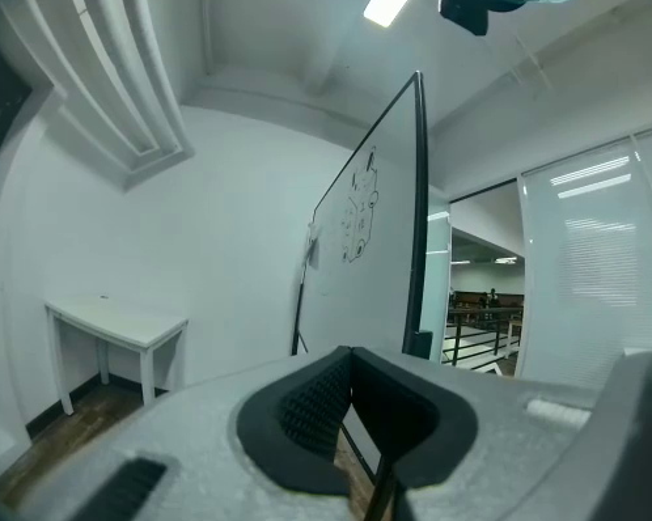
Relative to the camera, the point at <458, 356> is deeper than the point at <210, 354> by 1.16 metres.
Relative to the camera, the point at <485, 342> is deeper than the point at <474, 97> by 1.13 metres.
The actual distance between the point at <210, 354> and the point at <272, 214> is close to 1.19 metres.
